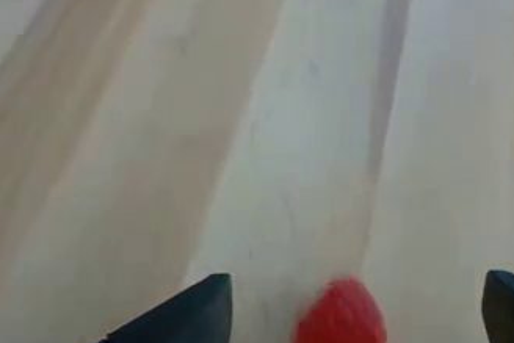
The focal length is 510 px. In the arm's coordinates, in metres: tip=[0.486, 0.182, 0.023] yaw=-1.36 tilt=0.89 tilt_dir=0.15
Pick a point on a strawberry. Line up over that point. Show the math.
Strawberry: pixel (340, 332)
Going straight down, the gripper lands at: (358, 327)
Gap right in the image: about -0.004 m
Gap up in the image: about -0.001 m
Image right, in the arm's axes = (cos(yaw), sin(yaw)) = (cos(-1.36), sin(-1.36)) = (0.209, -0.978)
Image up, in the arm's axes = (-sin(yaw), cos(yaw)) = (0.978, 0.209)
Move = gap right * image right + gap up * image up = -0.004 * (0.209, -0.978) + (-0.001) * (0.978, 0.209) = (-0.002, 0.004) m
Goal = tip + move = (0.486, 0.182) + (-0.002, 0.004) = (0.484, 0.186) m
Length of the move = sqrt((-0.002)^2 + 0.004^2) = 0.004 m
Lined up already (within 0.02 m)? 0.004 < 0.02, so yes
